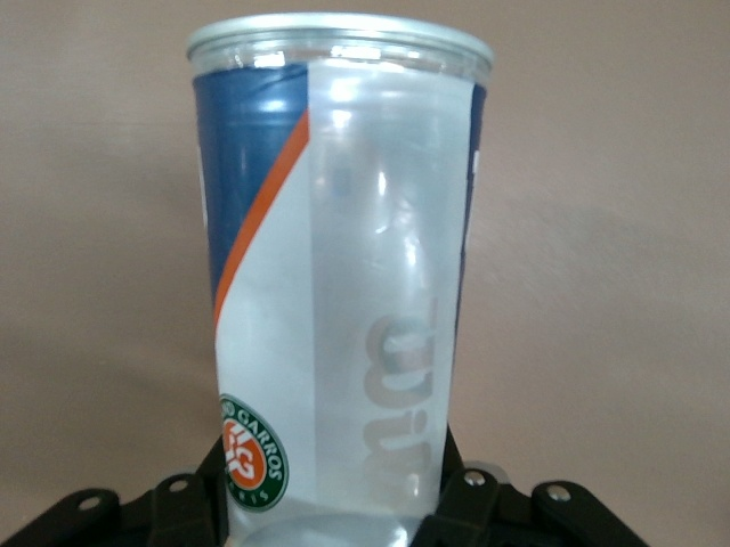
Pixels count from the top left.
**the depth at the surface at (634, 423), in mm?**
Roughly 301 millimeters.

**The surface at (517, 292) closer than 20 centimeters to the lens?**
Nope.

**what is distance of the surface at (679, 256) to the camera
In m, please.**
Roughly 0.283 meters.

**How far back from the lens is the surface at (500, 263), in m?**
Roughly 0.291 meters.

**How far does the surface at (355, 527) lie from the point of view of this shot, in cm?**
Roughly 11.0 centimeters.

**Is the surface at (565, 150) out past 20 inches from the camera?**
Nope.

